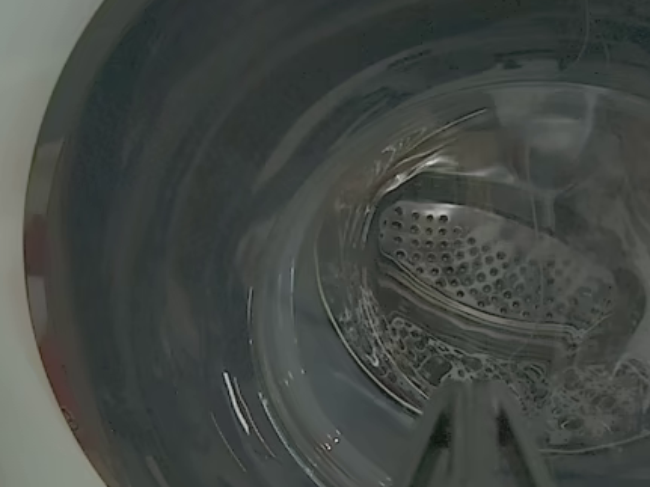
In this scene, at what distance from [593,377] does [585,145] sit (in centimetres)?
14.1

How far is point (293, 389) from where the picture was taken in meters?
0.439

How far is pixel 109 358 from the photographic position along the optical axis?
0.408 m

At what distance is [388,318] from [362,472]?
108mm

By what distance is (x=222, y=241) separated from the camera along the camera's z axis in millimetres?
393

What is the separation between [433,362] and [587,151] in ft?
0.527

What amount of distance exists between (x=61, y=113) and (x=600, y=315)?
285 millimetres

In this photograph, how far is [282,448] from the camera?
445 mm

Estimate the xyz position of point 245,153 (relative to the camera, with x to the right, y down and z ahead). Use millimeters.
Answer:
(-36, -41, 373)

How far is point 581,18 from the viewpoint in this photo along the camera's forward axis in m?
0.306

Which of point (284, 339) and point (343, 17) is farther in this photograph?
point (284, 339)

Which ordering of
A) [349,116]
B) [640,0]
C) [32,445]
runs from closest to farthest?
1. [640,0]
2. [349,116]
3. [32,445]

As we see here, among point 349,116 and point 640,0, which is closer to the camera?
point 640,0

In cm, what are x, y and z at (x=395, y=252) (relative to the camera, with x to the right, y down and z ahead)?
(4.0, 0.5, 41.8)

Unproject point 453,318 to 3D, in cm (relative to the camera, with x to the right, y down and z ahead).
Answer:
(7.5, 4.4, 42.9)

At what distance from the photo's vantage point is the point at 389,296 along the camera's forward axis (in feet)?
1.412

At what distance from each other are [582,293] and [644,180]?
0.253 feet

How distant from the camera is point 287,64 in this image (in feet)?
1.142

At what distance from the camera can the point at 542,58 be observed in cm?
32.6

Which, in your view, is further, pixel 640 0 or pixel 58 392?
pixel 58 392

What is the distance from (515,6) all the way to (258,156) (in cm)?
13.7

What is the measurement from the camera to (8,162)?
1.319 feet

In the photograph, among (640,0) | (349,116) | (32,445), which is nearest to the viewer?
(640,0)
